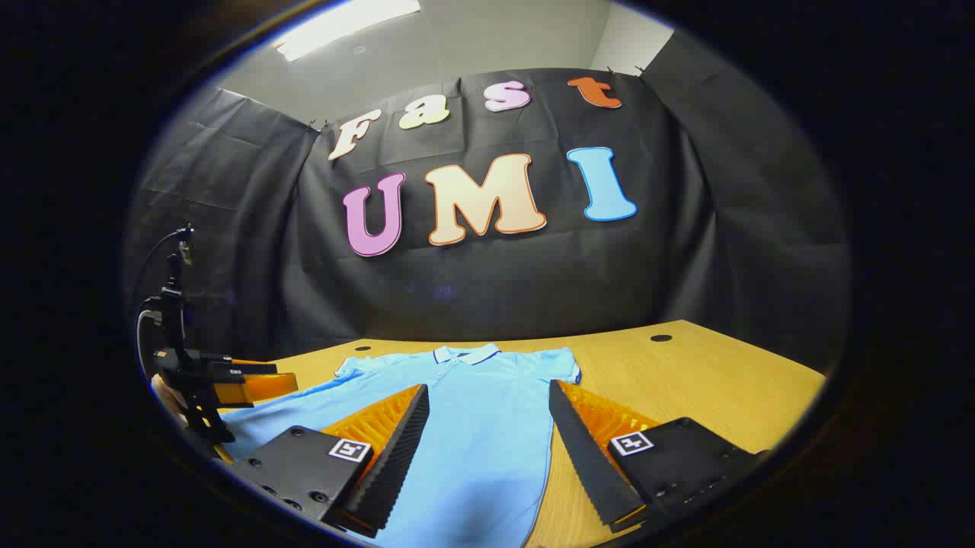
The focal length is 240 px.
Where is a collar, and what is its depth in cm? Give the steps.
Location: (478, 355)
Endpoints: (434, 356), (497, 352)
Size in the image = sqrt((497 - 434)**2 + (356 - 352)**2) = 63 px
Actual size ~ 15.7 cm
Distance = focal length * actual size / size in the image = 240 * 15.7 / 63 = 59.8 cm
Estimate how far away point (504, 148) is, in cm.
72.5
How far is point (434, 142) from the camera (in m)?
0.755
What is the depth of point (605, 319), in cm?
65.9
